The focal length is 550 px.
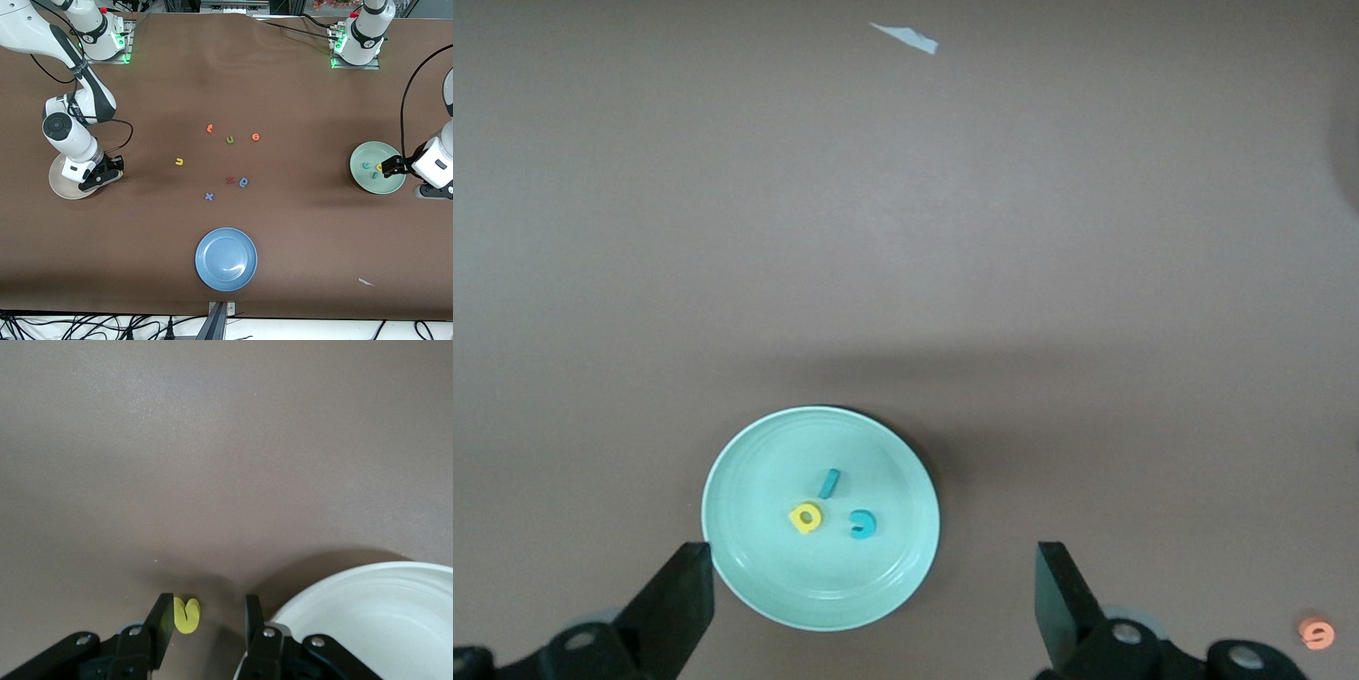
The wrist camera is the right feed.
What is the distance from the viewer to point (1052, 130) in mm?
431

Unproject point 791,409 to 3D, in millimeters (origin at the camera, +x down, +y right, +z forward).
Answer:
(53, -102, 468)

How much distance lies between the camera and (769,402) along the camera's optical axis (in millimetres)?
468

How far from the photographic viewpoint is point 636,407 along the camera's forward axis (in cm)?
47.2

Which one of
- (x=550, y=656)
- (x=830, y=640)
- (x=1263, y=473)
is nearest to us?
(x=550, y=656)

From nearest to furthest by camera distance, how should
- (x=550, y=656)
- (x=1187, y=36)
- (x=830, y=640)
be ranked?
(x=550, y=656) < (x=1187, y=36) < (x=830, y=640)

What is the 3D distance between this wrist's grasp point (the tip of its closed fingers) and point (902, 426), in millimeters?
303

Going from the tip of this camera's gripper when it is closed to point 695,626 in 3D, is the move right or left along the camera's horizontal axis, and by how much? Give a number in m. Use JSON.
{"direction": "left", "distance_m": 0.044}

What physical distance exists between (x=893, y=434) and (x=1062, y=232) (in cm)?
21.1

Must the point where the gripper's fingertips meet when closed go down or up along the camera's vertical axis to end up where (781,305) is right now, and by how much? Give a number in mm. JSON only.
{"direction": "up", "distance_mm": 96}

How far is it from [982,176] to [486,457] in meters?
0.495

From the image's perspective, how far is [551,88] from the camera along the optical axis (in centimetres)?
43.8

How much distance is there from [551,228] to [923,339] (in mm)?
324

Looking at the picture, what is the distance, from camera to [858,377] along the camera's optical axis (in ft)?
1.519

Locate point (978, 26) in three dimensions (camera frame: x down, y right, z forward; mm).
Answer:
(-248, 53, 423)

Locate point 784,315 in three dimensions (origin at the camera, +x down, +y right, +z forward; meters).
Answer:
(-0.026, -0.105, 0.458)

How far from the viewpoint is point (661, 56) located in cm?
43.3

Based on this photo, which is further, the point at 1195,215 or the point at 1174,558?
the point at 1174,558

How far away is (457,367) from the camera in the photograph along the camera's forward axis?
0.472m

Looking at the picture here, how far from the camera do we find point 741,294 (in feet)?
1.498

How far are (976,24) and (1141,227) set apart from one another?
0.674 ft

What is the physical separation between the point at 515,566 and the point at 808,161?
448 millimetres

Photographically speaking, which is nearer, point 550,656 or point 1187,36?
point 550,656

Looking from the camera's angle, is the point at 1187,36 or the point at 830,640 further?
the point at 830,640

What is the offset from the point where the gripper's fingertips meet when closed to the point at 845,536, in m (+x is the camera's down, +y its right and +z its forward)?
(0.103, -0.046, 0.312)

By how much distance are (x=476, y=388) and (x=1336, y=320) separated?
73.0 cm

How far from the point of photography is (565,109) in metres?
0.440
